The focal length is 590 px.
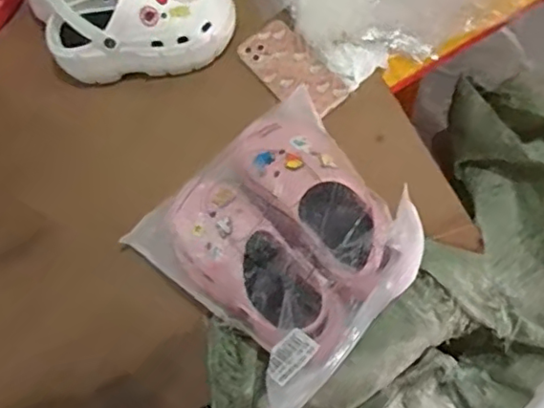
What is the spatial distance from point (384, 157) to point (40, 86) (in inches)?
20.06

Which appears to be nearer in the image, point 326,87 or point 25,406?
point 25,406

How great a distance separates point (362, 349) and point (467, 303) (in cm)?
14.3

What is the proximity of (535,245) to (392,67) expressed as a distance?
34.5 centimetres

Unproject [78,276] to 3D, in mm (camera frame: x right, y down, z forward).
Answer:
(-244, 94, 761)

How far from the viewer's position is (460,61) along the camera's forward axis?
156.2 centimetres

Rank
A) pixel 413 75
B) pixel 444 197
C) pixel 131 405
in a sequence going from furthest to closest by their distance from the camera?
pixel 413 75, pixel 444 197, pixel 131 405

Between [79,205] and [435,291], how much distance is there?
0.468 metres

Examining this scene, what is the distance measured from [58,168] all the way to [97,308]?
0.198 metres

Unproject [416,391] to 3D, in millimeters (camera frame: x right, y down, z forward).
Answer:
(195, 252, 767)

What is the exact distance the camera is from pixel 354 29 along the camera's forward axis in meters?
0.812

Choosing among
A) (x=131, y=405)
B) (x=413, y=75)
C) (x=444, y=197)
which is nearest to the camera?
(x=131, y=405)

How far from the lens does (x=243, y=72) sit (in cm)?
83.4

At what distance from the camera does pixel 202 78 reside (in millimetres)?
837

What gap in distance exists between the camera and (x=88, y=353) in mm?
716

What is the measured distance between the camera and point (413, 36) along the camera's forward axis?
82.0 cm

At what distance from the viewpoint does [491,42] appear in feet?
5.175

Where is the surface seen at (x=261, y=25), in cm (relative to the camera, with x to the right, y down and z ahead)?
(-1.3, -25.1, 86.6)

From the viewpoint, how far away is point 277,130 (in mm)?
710

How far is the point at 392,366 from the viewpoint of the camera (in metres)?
0.707

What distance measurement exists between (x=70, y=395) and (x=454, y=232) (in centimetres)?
50.7

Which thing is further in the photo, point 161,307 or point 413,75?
point 413,75
